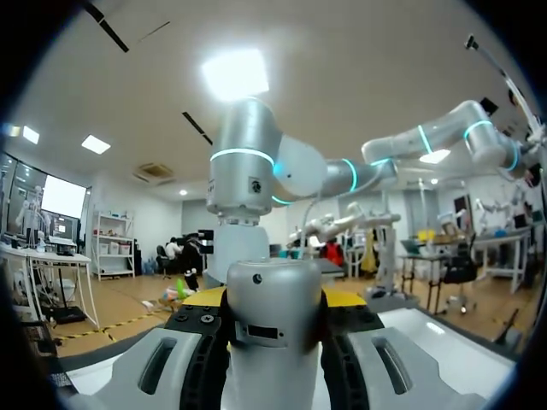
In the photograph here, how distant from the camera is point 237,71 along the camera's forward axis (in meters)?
1.374

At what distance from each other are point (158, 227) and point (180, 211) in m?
0.999

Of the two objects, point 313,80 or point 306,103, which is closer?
point 313,80

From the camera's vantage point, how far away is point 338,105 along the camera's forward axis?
6.521 ft

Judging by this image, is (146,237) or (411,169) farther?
(146,237)

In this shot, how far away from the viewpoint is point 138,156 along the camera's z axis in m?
2.759

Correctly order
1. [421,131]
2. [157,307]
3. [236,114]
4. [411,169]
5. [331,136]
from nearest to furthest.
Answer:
[236,114], [421,131], [157,307], [331,136], [411,169]

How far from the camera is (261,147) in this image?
0.245 m

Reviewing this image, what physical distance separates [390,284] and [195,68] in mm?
3196

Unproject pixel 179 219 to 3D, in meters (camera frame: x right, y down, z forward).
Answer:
(-3.340, 0.298, 5.550)

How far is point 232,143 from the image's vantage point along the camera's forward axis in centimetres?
23.3

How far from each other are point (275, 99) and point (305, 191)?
6.915ft

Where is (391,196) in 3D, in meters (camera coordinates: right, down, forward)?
(3.393, -0.428, 4.623)

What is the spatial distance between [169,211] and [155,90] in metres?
4.507

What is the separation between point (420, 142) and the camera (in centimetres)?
38.9

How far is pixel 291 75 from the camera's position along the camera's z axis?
5.114ft

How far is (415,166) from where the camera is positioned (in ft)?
11.102
